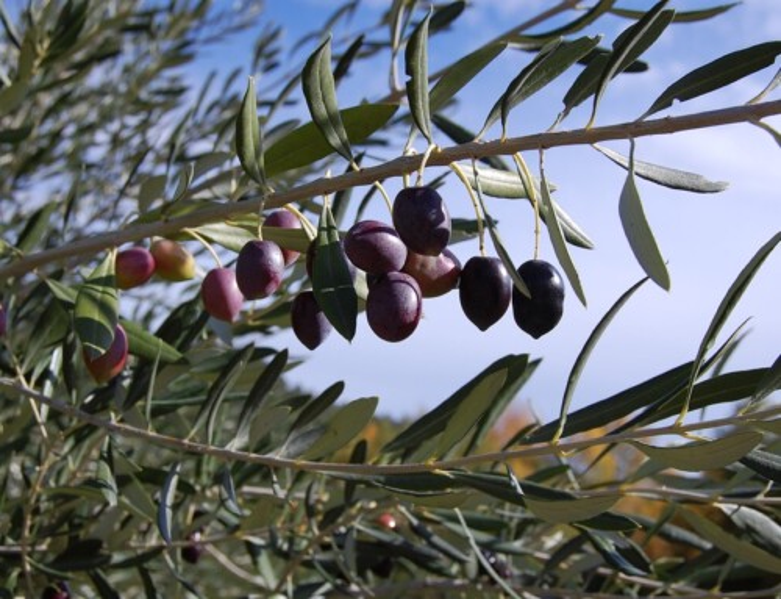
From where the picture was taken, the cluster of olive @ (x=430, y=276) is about 43.0 centimeters away.
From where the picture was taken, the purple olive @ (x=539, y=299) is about 41.5 centimeters away.
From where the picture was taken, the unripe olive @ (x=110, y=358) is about 50.8 centimeters away.
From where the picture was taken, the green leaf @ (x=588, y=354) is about 44.4 centimeters away.
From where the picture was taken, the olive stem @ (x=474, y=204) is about 42.4 centimeters away.
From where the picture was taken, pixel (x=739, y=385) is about 43.9 centimeters away.
